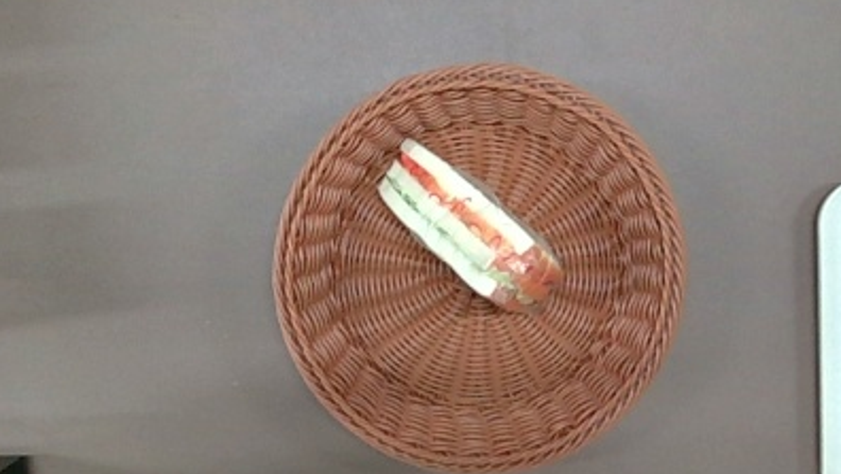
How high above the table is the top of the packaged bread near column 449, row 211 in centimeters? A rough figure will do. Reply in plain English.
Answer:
Measured up from the table, the highest point of the packaged bread near column 449, row 211 is at 13 cm.
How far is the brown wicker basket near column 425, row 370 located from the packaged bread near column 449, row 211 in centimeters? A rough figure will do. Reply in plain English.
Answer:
The actual distance between the brown wicker basket near column 425, row 370 and the packaged bread near column 449, row 211 is close to 15 cm.
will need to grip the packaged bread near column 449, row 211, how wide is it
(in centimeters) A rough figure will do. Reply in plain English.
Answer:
Width-wise, the packaged bread near column 449, row 211 comes in at 5 cm.
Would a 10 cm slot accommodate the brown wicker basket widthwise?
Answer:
no
